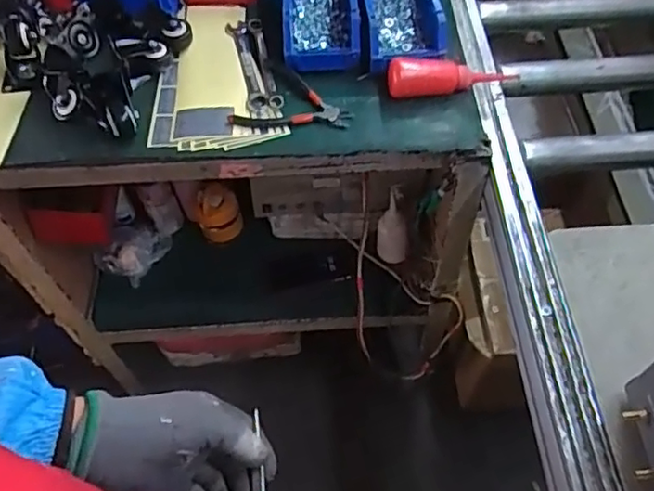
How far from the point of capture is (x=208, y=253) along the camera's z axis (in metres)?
1.19

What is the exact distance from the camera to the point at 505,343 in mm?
1081

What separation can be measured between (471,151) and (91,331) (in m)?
0.73

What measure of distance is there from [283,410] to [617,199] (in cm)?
77.9

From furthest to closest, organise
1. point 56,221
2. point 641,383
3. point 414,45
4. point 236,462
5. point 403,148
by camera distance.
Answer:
point 56,221
point 414,45
point 403,148
point 641,383
point 236,462

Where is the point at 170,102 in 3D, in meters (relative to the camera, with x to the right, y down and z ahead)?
(-0.206, -0.188, 0.816)

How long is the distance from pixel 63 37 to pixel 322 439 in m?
0.90

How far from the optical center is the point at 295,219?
46.14 inches

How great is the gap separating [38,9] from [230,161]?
0.38 metres

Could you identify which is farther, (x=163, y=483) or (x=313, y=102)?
(x=313, y=102)

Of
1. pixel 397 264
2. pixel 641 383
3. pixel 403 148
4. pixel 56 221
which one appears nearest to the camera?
pixel 641 383

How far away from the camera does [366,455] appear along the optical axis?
1.28 metres

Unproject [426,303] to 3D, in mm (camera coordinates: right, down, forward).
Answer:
(173, 102, 1080)

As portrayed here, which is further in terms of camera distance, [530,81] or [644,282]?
[530,81]

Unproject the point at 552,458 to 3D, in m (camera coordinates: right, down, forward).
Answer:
(0.217, 0.206, 0.595)

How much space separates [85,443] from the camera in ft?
1.36

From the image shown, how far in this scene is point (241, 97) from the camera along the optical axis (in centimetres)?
79.8

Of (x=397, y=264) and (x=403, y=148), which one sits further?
(x=397, y=264)

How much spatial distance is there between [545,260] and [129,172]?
1.663 feet

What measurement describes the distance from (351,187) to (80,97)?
19.28 inches

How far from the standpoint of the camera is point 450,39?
0.82 metres

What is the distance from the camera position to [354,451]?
1.28 meters

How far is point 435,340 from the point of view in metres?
1.20
